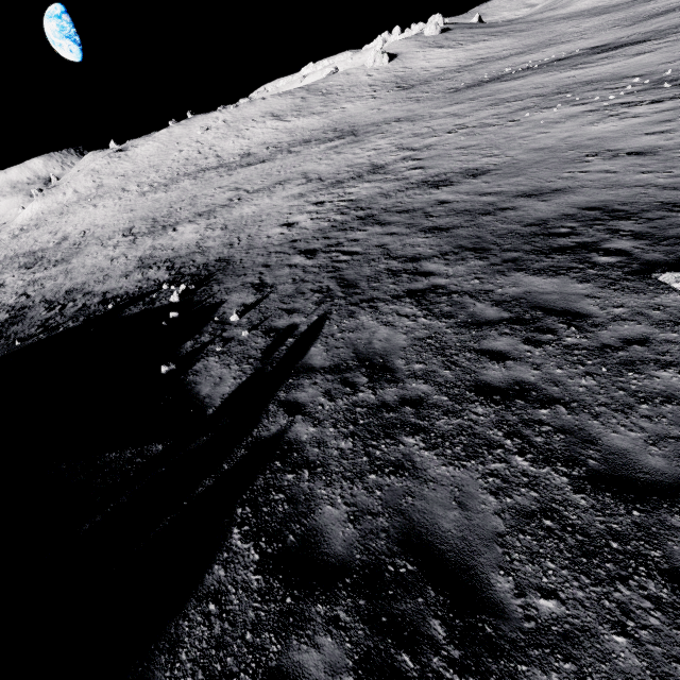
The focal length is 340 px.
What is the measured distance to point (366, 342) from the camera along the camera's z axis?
26.2 feet

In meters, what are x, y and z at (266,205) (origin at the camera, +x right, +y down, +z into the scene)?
(-5.22, -9.51, 24.05)

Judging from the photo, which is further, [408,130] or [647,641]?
[408,130]

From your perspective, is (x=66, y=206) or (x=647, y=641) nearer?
(x=647, y=641)

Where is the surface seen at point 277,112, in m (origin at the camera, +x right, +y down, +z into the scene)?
(-9.80, -35.95, 53.62)

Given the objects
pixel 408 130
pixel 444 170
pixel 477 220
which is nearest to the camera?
pixel 477 220

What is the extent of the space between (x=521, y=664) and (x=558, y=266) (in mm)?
8292

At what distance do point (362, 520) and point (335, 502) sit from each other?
0.49 metres

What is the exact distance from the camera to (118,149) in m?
66.0

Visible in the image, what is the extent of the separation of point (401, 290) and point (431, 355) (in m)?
3.03

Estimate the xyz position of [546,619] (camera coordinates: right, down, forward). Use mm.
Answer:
(2023, 2741, 3328)

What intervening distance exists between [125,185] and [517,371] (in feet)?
194

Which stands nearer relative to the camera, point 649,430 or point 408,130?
point 649,430

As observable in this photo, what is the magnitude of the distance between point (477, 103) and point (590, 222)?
26199mm

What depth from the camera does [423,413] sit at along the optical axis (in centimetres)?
586

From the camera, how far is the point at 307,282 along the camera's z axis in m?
11.8

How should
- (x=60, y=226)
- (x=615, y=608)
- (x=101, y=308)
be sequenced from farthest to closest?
(x=60, y=226), (x=101, y=308), (x=615, y=608)

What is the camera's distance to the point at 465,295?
8617 mm

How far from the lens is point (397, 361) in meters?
7.18

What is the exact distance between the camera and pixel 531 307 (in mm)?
7574

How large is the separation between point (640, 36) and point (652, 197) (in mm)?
39133

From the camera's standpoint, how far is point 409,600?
3.70 m

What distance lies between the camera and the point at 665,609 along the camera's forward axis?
10.5 feet
